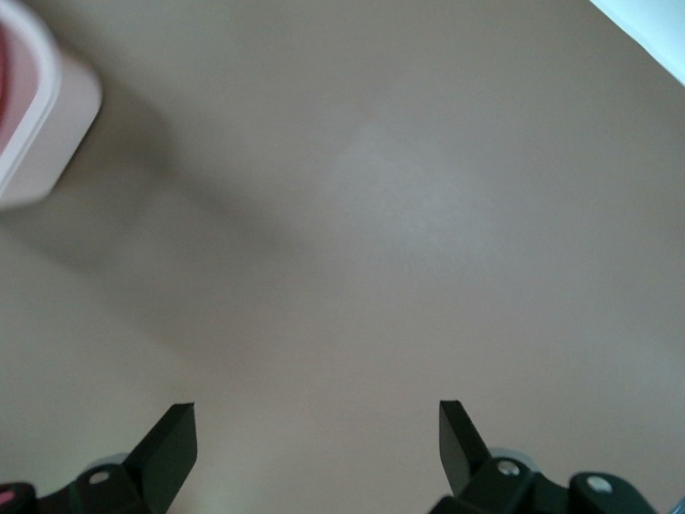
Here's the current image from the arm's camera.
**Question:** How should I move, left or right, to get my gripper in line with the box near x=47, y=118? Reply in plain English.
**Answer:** Left, that's it.

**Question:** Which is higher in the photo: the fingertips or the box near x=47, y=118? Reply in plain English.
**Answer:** The box near x=47, y=118 is higher in the photo.

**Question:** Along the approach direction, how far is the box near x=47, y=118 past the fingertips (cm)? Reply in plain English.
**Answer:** Still 26.1 cm.

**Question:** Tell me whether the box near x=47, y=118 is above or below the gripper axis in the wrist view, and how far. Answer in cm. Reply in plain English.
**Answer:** Just 16.8 cm up.

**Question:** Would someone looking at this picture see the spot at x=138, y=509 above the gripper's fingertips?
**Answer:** No.

